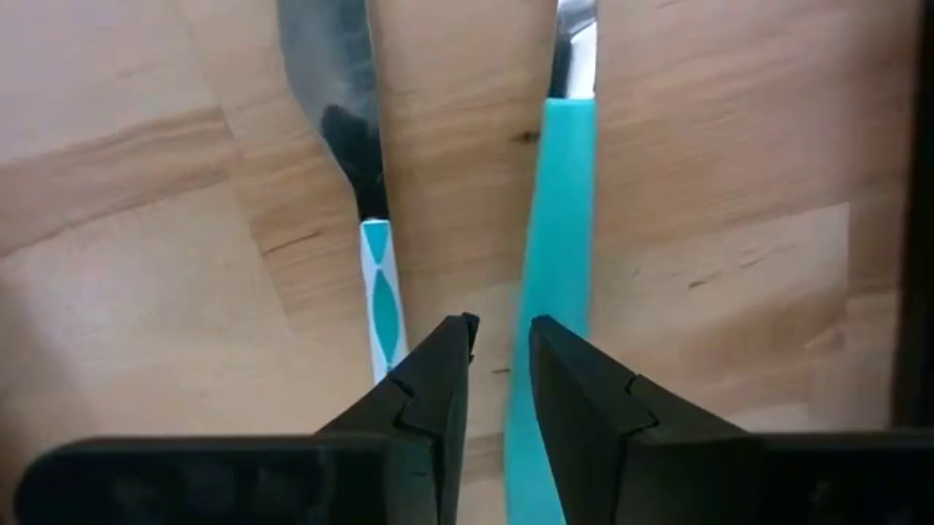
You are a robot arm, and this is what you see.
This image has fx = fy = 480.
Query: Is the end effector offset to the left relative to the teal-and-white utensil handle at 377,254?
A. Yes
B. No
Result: B
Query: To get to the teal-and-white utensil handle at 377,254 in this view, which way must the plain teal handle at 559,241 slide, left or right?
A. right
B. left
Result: B
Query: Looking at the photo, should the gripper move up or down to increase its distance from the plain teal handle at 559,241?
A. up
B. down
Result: B
